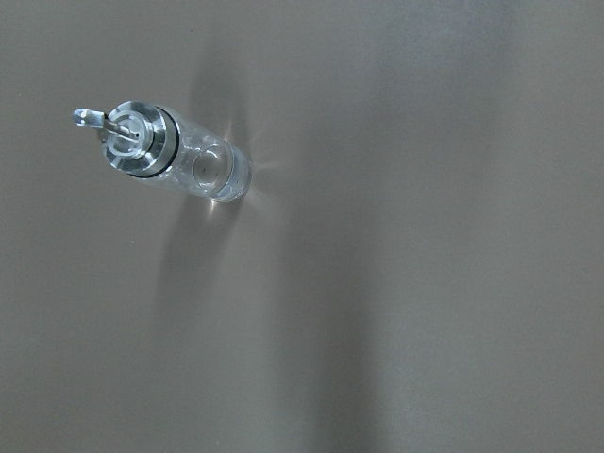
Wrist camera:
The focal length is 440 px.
Operator: What's the camera depth reading for the surface at x=126, y=374? Tell me briefly.
Robot: In camera coordinates, the surface at x=126, y=374 has a depth of 477mm.
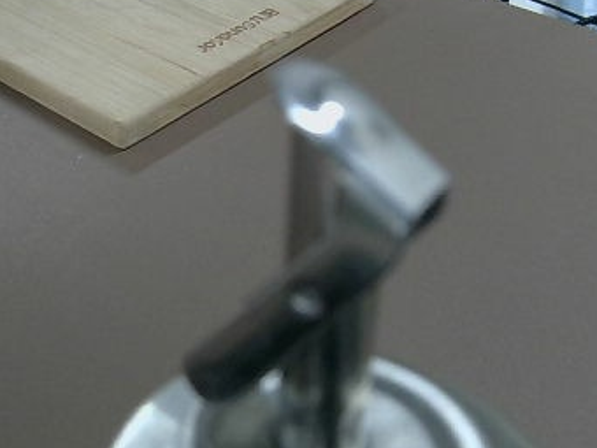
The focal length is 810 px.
Operator: What's the camera depth reading for the surface at x=236, y=55? Tell me briefly.
Robot: In camera coordinates, the surface at x=236, y=55 has a depth of 463mm.
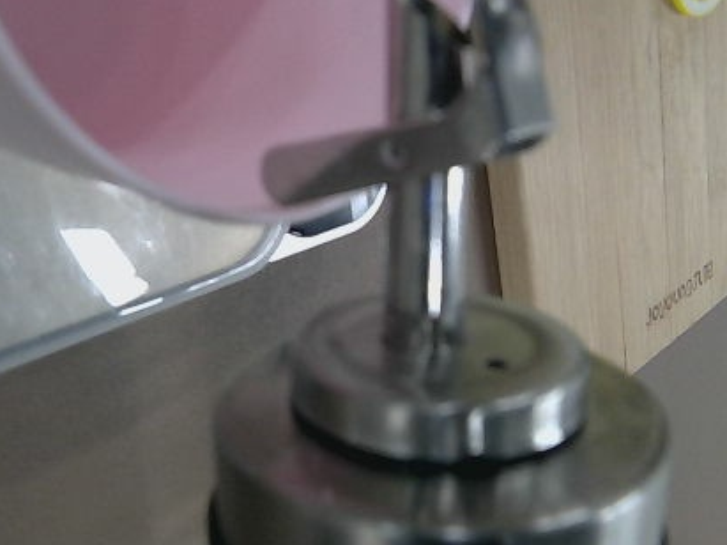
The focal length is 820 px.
Operator: What's the camera depth reading for the surface at x=336, y=117? Tell me briefly.
Robot: In camera coordinates, the surface at x=336, y=117 has a depth of 128mm.
